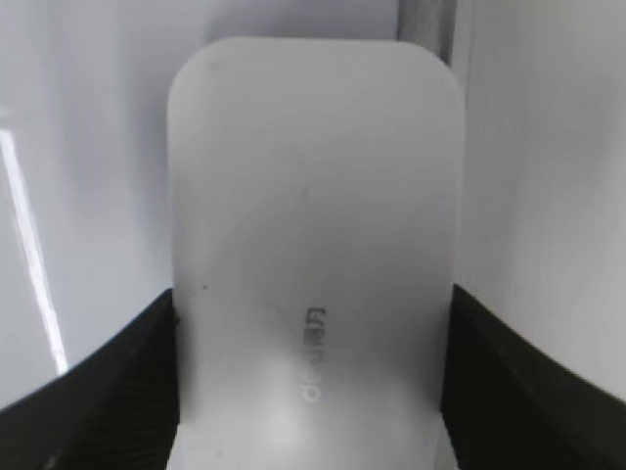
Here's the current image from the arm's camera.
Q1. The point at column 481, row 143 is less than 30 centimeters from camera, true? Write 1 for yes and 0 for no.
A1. 1

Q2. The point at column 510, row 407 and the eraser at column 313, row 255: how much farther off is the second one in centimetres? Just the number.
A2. 2.1

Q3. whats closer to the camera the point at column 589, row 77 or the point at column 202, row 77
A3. point at column 202, row 77

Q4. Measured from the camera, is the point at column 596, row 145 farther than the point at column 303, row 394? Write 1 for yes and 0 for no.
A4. 1

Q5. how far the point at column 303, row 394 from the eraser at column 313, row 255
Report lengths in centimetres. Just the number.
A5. 3.0

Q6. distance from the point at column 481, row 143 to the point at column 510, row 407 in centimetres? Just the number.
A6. 7.9

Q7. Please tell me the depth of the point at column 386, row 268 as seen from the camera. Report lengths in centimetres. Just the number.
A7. 9.8

